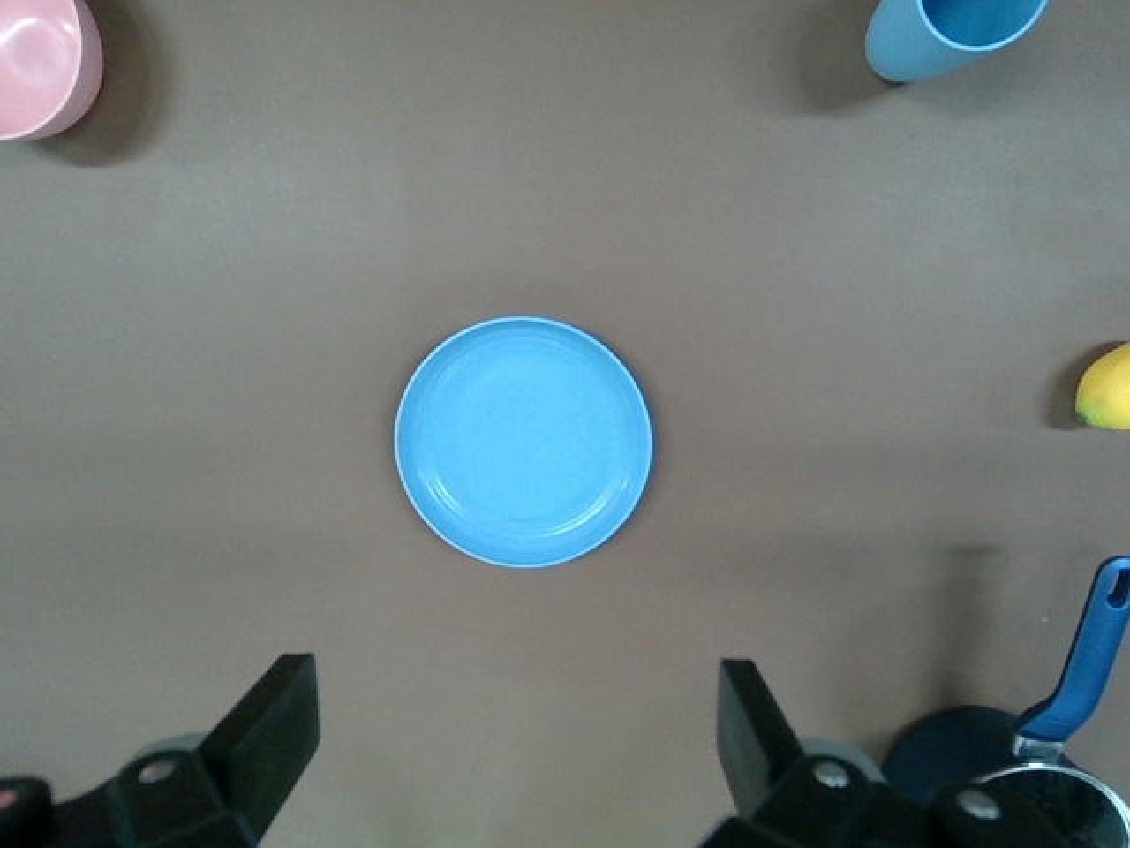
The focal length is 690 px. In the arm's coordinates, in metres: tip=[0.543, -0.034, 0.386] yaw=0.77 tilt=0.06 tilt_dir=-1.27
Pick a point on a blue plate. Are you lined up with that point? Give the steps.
Blue plate: at (523, 428)
Where the gripper would land: (562, 423)
Gap right in the image ≈ -0.032 m
Gap up in the image ≈ -0.004 m
Image right, in the arm's axes = (cos(yaw), sin(yaw)) = (cos(0.77), sin(0.77)) = (0.718, 0.696)
Image up, in the arm's axes = (-sin(yaw), cos(yaw)) = (-0.696, 0.718)
Move = gap right * image right + gap up * image up = -0.032 * (0.718, 0.696) + (-0.004) * (-0.696, 0.718) = (-0.020, -0.025) m
Target = tip + move = (0.543, -0.034) + (-0.020, -0.025) = (0.523, -0.059) m
Distance to move = sqrt((-0.020)^2 + (-0.025)^2) = 0.032 m
Lined up (within 0.02 m)? 0.032 >= 0.02, so no
